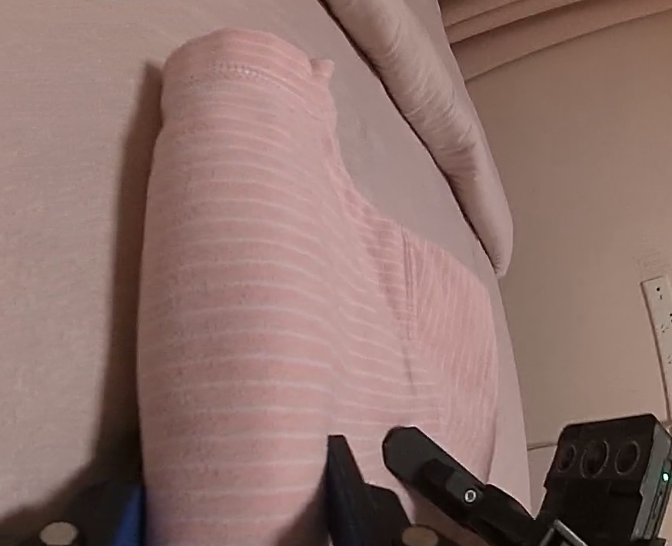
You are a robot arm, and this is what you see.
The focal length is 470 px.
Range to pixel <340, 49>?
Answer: 307mm, roughly.
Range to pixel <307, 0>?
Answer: 280mm, roughly.
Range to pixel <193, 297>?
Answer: 85mm, roughly.
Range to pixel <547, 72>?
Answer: 1236mm, roughly.
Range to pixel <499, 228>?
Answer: 684mm, roughly.
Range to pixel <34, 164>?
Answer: 74mm, roughly.
